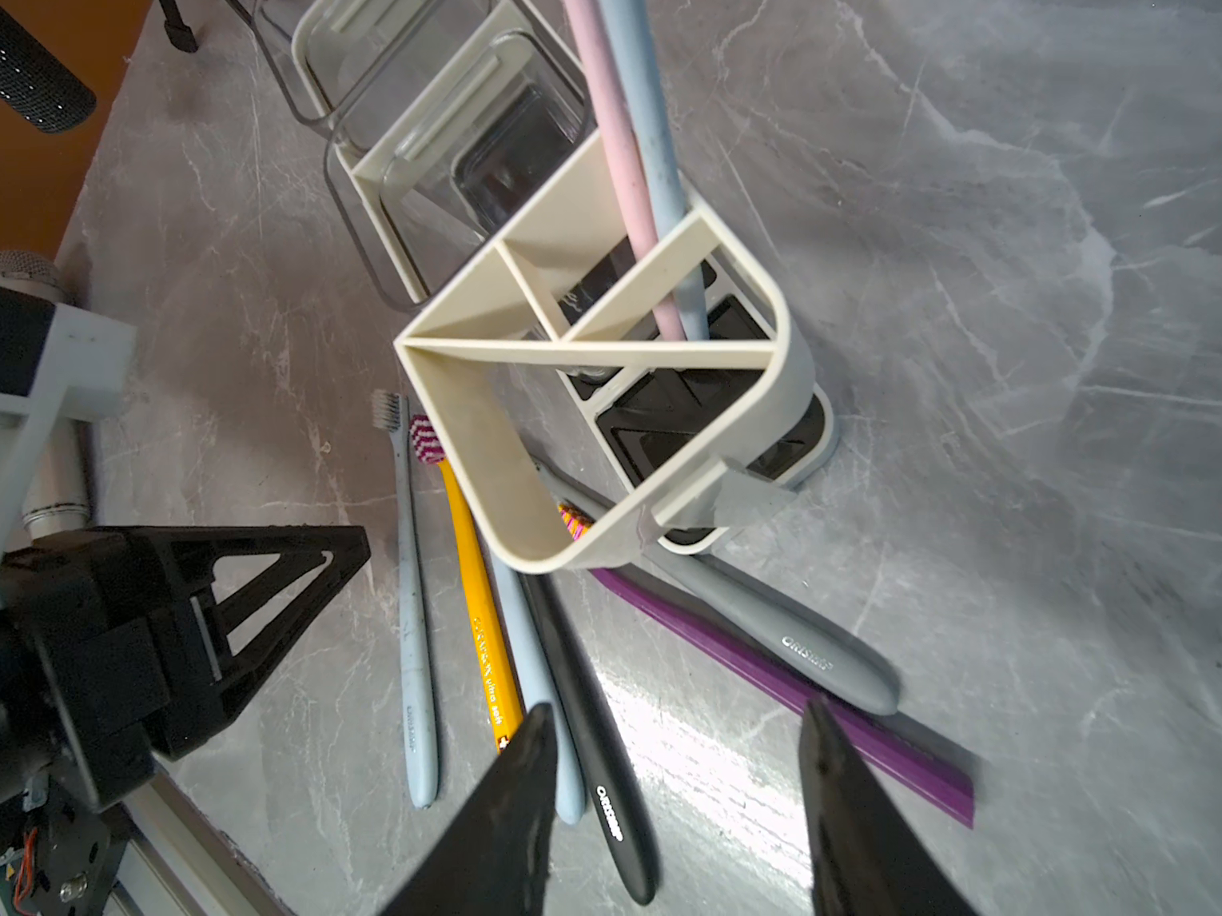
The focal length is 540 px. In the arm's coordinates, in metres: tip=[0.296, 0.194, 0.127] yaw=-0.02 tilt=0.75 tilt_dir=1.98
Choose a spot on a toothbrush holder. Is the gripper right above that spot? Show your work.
Toothbrush holder: at (468, 439)
Going straight down, the gripper lands at: (789, 637)
Gap right in the image: about -0.058 m
Gap up in the image: about 0.054 m
Image right, in the arm's axes = (cos(yaw), sin(yaw)) = (cos(-0.02), sin(-0.02)) = (1.000, -0.020)
Image up, in the arm's axes = (-sin(yaw), cos(yaw)) = (0.020, 1.000)
Move = gap right * image right + gap up * image up = -0.058 * (1.000, -0.020) + 0.054 * (0.020, 1.000) = (-0.057, 0.055) m
Goal = tip + move = (0.296, 0.194) + (-0.057, 0.055) = (0.239, 0.249) m
Length of the move = sqrt((-0.057)^2 + 0.055^2) = 0.079 m
Lined up (within 0.02 m)? 0.079 >= 0.02, so no
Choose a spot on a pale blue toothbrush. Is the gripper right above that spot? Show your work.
Pale blue toothbrush: at (651, 117)
Going straight down, the gripper lands at: (789, 637)
Gap right in the image: about 0.006 m (measured in the arm's xy plane; from this camera angle, the point appears left of the landing spot)
Gap up in the image: about 0.091 m
Image right, in the arm's axes = (cos(yaw), sin(yaw)) = (cos(-0.02), sin(-0.02)) = (1.000, -0.020)
Image up, in the arm's axes = (-sin(yaw), cos(yaw)) = (0.020, 1.000)
Move = gap right * image right + gap up * image up = 0.006 * (1.000, -0.020) + 0.091 * (0.020, 1.000) = (0.008, 0.091) m
Goal = tip + move = (0.296, 0.194) + (0.008, 0.091) = (0.304, 0.285) m
Length of the move = sqrt(0.008^2 + 0.091^2) = 0.091 m
Lined up (within 0.02 m)? 0.091 >= 0.02, so no
